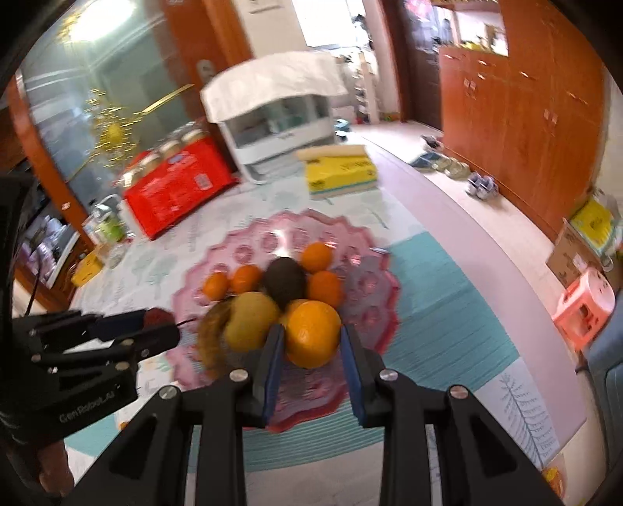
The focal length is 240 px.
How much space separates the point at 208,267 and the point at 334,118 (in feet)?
1.42

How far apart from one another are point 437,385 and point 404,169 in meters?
0.43

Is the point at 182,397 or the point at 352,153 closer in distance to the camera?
the point at 182,397

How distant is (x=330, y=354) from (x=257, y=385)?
0.160 feet

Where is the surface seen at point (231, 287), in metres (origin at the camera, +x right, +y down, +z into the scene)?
(-0.105, 0.025, 0.295)

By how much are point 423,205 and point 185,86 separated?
2.315 ft

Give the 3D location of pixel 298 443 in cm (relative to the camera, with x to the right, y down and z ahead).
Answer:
(-1.4, 18.3, 19.8)

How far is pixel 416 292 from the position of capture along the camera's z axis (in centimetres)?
27.7

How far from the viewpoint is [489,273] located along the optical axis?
26.0 centimetres

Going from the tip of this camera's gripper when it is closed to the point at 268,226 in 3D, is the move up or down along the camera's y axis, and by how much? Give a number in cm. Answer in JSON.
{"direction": "up", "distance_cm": 9.6}

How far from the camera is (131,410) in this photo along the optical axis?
9.68 inches

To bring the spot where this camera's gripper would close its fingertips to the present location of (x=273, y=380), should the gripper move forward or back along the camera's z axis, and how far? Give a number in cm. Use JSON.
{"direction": "back", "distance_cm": 4.7}

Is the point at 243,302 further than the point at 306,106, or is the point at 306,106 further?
the point at 306,106

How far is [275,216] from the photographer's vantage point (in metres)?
0.33

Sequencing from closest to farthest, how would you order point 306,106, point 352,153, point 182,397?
point 182,397 → point 352,153 → point 306,106

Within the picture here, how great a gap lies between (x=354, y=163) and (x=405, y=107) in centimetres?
303.6

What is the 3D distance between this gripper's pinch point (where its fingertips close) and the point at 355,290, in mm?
143

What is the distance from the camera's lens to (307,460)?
184mm

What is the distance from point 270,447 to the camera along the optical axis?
19.9 centimetres

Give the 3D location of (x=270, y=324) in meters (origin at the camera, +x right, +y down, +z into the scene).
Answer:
(-0.044, 0.059, 0.241)

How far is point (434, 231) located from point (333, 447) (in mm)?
325

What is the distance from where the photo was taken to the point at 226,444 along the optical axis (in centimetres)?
4.8

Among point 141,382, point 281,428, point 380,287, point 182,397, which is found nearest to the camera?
point 182,397

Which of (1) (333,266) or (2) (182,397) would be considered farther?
(1) (333,266)

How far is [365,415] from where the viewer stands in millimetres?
66

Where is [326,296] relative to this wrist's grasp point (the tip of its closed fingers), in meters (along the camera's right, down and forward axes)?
(0.014, -0.007, 0.123)

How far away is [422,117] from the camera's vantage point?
2.37m
